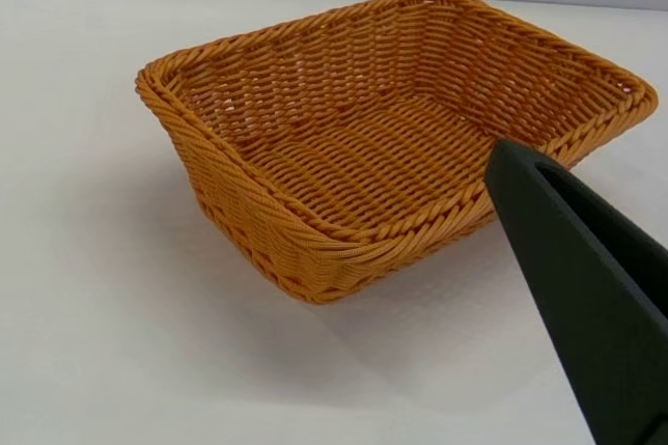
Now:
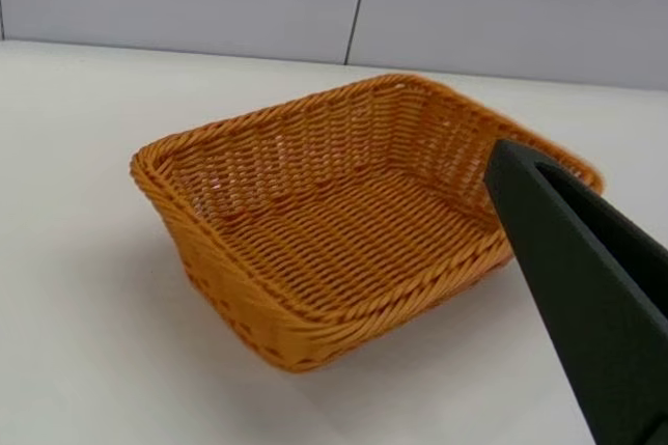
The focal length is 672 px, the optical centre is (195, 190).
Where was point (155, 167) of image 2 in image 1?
[163, 83]
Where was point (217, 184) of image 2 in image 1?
[230, 105]
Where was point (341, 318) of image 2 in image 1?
[373, 237]
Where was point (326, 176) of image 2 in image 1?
[347, 101]
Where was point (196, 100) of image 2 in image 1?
[207, 27]
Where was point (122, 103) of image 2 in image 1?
[128, 30]
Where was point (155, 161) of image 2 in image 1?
[162, 77]
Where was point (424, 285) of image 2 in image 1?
[464, 203]
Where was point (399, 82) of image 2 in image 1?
out of view
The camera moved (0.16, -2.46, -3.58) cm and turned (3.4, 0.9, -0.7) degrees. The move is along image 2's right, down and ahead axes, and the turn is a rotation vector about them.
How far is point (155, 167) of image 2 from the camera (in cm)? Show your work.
Same point in image 1: (163, 83)
Lens distortion: small
Corrected for the turn = (163, 83) rotated by (-3.4, -0.9, 0.7) degrees = (154, 123)
Disparity in y = 123 - 167 = -44 px
Pixels from centre = 123 - 190 = -67 px
Depth = (focal length * move down - pixels from centre * move ahead) / disparity = (672 * (-2.46) - (-67) * (-3.58)) / (-44) = (-1653.12 - 239.86) / (-44) = -1892.98 / (-44) = 43.0 cm
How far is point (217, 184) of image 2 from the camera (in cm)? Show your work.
Same point in image 1: (230, 105)
Lens distortion: small
Corrected for the turn = (230, 105) rotated by (-3.4, -0.9, 0.7) degrees = (220, 146)
Disparity in y = 146 - 184 = -38 px
Pixels from centre = 146 - 190 = -44 px
Depth = (focal length * move down - pixels from centre * move ahead) / disparity = (672 * (-2.46) - (-44) * (-3.58)) / (-38) = (-1653.12 - 157.52) / (-38) = -1810.64 / (-38) = 47.6 cm
